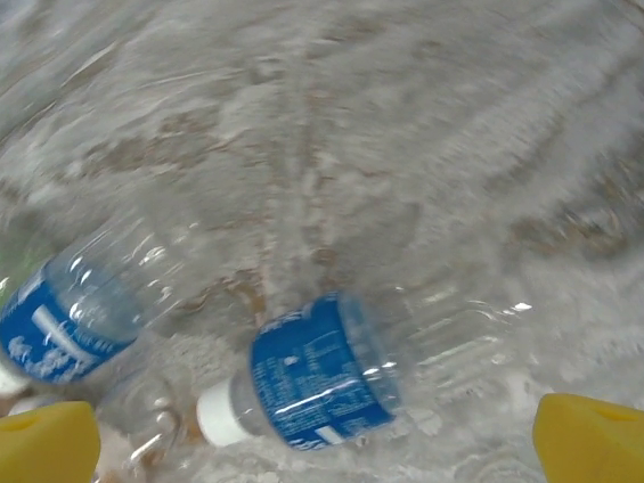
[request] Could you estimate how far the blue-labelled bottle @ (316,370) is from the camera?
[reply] The depth of the blue-labelled bottle @ (316,370) is 176 mm.
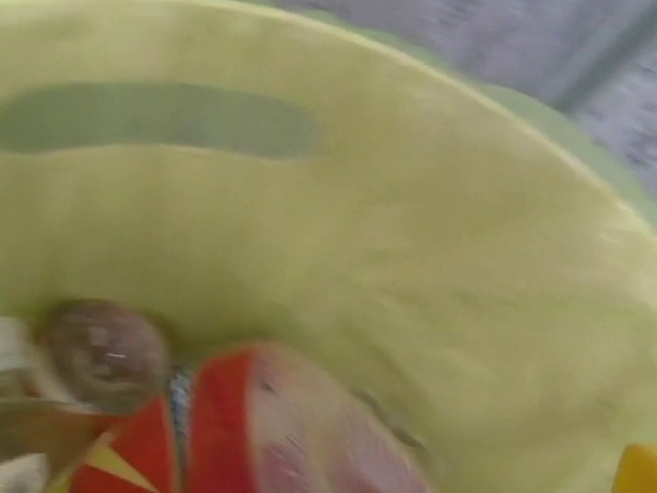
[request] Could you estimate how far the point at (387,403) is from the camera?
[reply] The depth of the point at (387,403) is 239 mm.
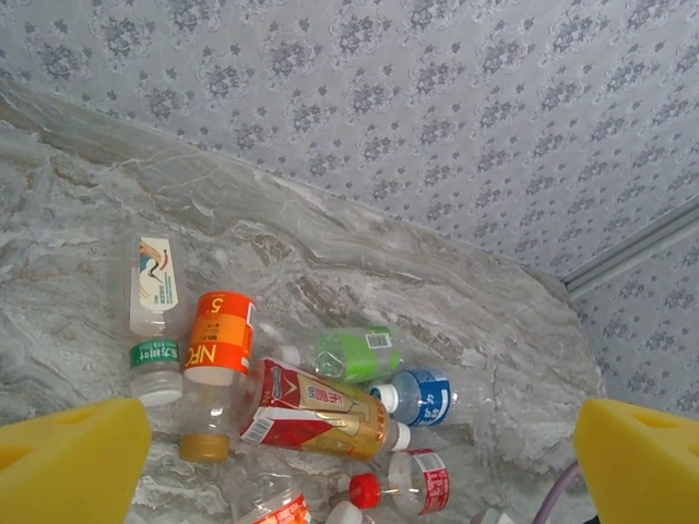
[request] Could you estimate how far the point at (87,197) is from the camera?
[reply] The depth of the point at (87,197) is 461 mm.
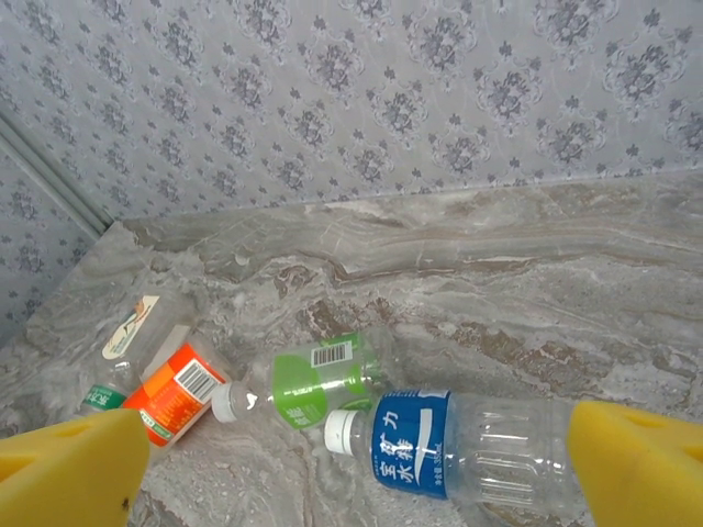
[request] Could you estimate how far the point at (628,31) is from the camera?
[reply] The depth of the point at (628,31) is 366 mm.
